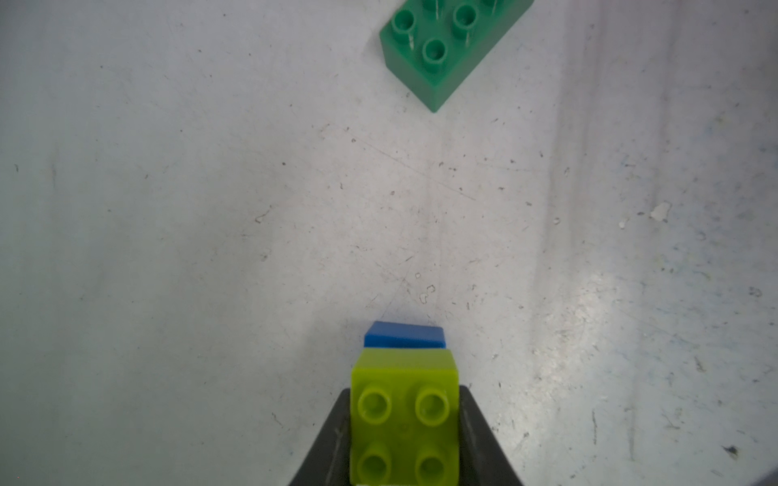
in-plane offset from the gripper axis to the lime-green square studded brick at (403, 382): Right 0.000 m, up 0.024 m
